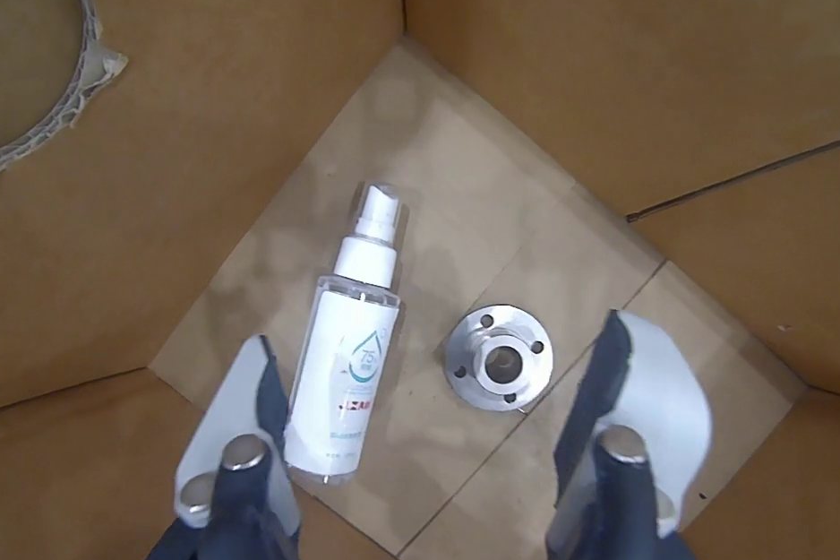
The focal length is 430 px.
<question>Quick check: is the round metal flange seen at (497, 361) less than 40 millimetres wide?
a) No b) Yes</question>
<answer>a</answer>
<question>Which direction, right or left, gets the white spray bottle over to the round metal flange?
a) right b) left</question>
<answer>a</answer>
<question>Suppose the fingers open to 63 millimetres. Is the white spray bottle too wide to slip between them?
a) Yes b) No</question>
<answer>b</answer>
